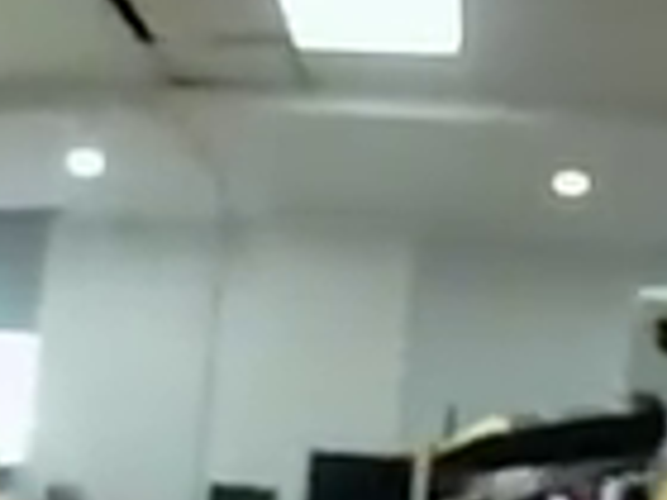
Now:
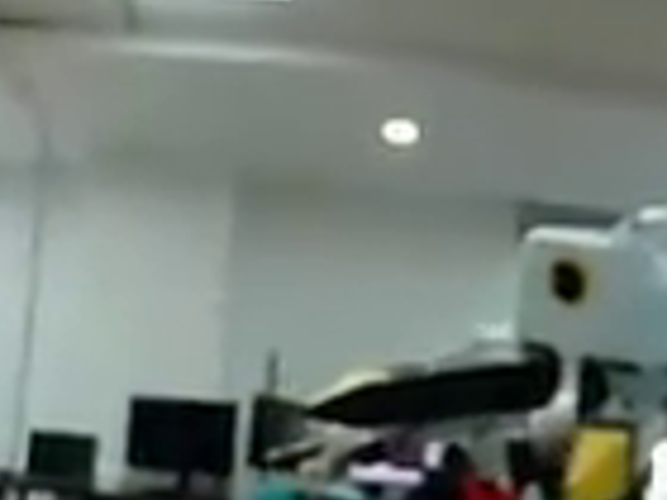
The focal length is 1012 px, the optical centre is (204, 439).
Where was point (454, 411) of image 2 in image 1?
[565, 459]
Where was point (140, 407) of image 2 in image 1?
[320, 460]
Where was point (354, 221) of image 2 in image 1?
[532, 273]
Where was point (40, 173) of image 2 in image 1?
[220, 230]
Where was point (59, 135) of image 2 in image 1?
[237, 193]
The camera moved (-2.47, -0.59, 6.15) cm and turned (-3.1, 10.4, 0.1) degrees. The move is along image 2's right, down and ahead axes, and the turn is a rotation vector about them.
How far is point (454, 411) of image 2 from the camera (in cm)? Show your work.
Same point in image 1: (565, 459)
Lens distortion: too large to triangulate
Estimated depth ≈ 51.3 cm
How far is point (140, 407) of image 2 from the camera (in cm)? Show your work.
Same point in image 1: (320, 460)
Lens distortion: small
Without the rotation = (320, 460) rotated by (3.1, -10.4, -0.1) degrees = (136, 405)
Shift in x = 136 - 140 = -4 px, too small to triangulate
Estimated depth ≈ 496.7 cm
